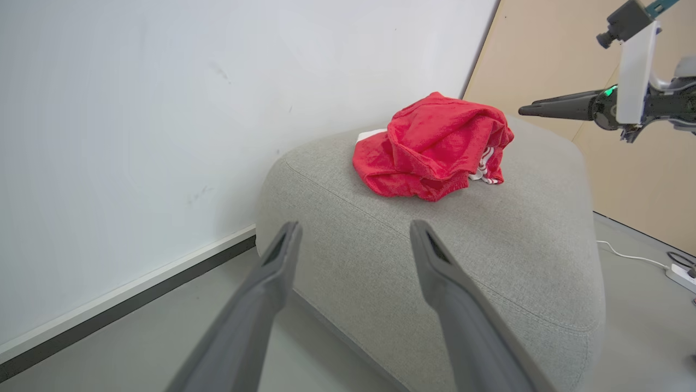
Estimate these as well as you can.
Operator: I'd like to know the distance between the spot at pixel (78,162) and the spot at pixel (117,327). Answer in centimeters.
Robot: 32.1
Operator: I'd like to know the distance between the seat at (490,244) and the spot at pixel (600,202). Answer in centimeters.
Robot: 138.7
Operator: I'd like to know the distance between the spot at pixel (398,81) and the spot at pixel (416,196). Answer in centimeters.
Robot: 66.4
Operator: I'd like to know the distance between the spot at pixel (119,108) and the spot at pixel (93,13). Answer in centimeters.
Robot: 11.3
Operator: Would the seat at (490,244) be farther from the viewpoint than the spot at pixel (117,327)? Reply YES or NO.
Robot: NO
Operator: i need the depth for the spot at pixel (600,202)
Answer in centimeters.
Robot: 124.7
